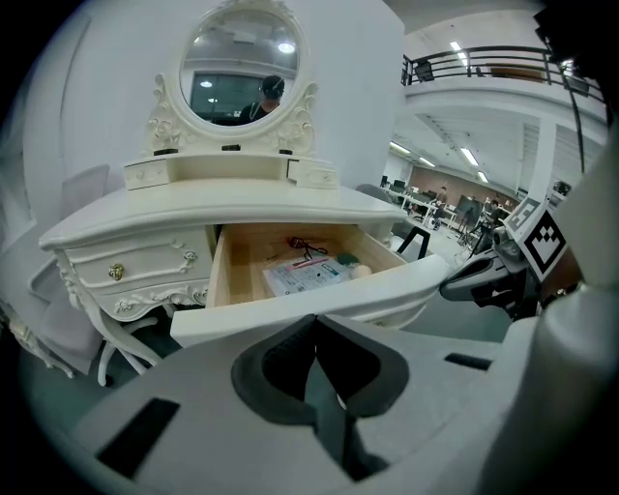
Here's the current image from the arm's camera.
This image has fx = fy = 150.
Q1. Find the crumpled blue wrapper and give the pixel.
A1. Crumpled blue wrapper not visible.

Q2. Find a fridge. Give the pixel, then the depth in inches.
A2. No fridge visible.

